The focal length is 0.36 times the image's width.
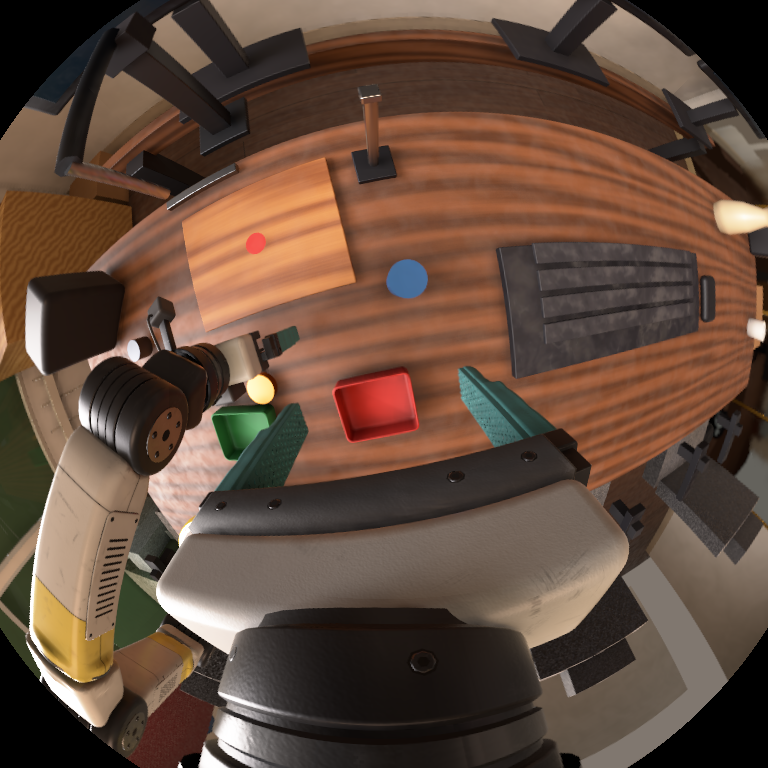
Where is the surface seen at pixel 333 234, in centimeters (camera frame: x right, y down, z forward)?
(-7.5, -22.3, 36.2)

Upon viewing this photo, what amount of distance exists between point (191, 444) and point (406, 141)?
0.718 meters

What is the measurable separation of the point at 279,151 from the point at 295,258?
20.6 centimetres

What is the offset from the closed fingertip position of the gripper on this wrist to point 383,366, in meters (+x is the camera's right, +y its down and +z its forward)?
(0.002, -0.040, 0.255)

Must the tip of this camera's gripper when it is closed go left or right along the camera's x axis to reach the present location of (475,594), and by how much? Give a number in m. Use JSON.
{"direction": "right", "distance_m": 0.018}

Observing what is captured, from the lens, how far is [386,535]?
0.051 metres

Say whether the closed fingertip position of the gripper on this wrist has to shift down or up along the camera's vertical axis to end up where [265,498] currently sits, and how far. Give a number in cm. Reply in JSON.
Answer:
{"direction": "down", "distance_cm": 2.2}

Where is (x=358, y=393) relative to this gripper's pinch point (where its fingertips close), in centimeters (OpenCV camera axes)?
(-4.0, 0.4, 26.7)

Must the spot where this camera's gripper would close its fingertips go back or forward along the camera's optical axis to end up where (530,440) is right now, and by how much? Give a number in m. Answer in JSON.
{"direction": "back", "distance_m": 0.115}

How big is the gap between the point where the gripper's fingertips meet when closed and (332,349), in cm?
26.6

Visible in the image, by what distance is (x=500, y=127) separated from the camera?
297mm

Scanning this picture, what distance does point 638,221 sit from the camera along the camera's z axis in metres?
0.334

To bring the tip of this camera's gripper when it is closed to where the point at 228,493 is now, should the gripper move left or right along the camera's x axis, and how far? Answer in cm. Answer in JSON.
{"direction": "left", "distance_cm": 4.9}

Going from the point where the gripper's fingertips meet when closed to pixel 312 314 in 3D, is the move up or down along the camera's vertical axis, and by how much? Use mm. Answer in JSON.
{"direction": "up", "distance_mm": 121}

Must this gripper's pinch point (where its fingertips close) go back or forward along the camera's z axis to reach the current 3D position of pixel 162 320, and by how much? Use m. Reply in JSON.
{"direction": "forward", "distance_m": 0.020}

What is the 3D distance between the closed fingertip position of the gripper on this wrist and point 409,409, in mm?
283

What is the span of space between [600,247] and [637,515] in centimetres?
93.0

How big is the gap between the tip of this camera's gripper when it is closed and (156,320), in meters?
0.234

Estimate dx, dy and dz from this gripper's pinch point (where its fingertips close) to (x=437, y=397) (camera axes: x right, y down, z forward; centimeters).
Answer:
(9.3, 1.1, 27.4)

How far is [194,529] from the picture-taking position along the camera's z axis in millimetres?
60
